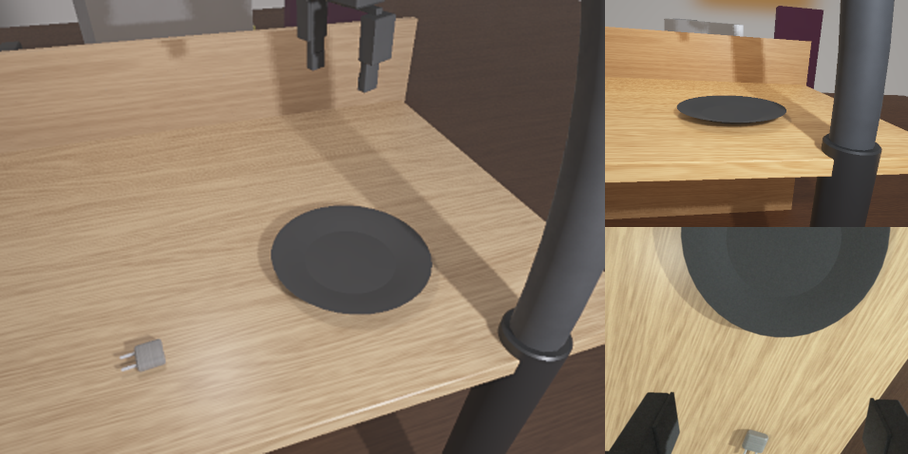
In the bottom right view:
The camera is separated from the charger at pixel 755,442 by 20 in.
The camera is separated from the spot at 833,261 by 15 in.
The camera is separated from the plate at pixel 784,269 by 16 in.
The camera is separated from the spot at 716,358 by 18 in.
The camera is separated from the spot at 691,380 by 19 in.
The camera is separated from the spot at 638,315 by 17 in.
